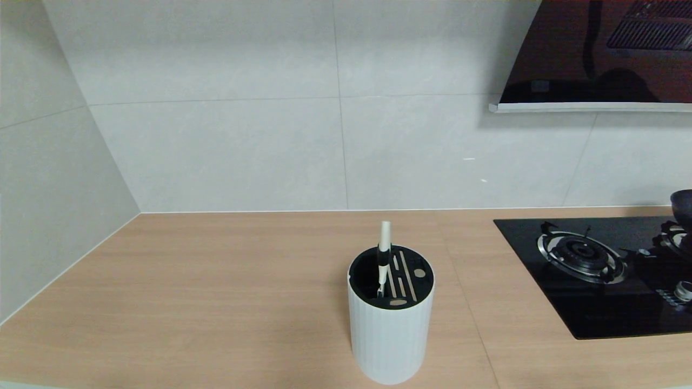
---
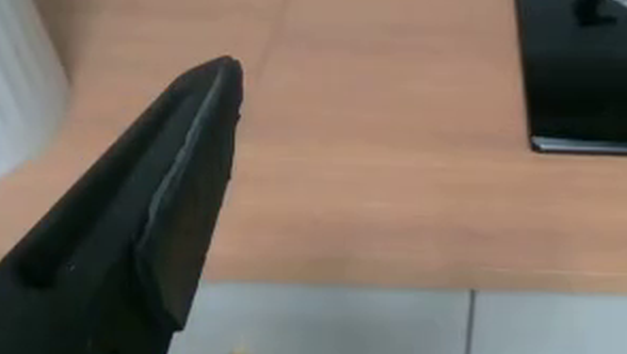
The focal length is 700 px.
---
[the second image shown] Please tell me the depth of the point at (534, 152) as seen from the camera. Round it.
roughly 44 cm
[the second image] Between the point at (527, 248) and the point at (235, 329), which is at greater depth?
the point at (235, 329)
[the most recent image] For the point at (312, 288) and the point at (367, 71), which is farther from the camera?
the point at (367, 71)
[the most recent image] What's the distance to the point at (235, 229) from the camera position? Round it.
roughly 42 cm
